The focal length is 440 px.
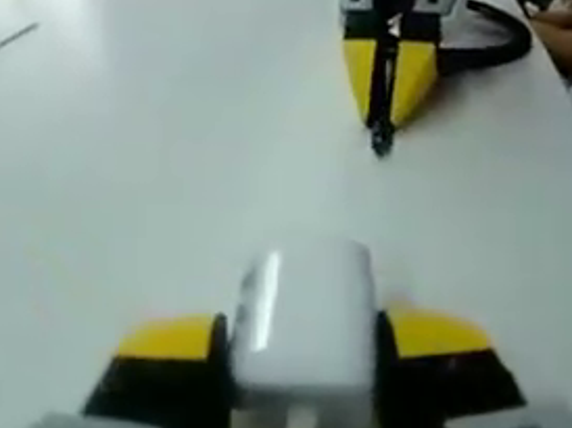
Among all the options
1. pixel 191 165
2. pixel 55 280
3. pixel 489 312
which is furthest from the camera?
pixel 191 165

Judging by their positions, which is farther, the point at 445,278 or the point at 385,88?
the point at 385,88

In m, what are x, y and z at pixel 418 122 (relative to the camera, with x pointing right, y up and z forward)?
(0.074, 0.049, 0.233)

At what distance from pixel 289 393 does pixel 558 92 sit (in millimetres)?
261

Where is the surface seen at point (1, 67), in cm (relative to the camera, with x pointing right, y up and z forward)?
(-29.4, 13.1, 36.3)

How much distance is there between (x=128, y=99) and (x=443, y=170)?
20.9 centimetres

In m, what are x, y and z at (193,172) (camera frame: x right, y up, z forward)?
(-0.046, 0.020, 0.214)

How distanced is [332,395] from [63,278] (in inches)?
4.97

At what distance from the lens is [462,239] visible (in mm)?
166

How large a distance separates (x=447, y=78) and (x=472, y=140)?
0.08 meters

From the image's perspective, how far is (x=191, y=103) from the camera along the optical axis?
27.0 centimetres

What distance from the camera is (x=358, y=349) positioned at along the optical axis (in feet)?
0.30

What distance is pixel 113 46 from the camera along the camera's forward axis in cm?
36.7

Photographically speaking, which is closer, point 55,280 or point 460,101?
point 55,280

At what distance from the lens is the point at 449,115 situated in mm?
234

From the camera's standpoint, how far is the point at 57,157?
0.764 feet

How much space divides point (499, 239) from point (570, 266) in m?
0.03

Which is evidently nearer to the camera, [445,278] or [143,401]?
[143,401]

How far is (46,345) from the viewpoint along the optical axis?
5.54 inches

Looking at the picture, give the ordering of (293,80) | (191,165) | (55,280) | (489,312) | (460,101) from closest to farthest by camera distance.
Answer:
(489,312) → (55,280) → (191,165) → (460,101) → (293,80)

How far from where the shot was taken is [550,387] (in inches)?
4.46

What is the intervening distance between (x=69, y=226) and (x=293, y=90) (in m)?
0.16

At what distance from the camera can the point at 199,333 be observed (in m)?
0.10
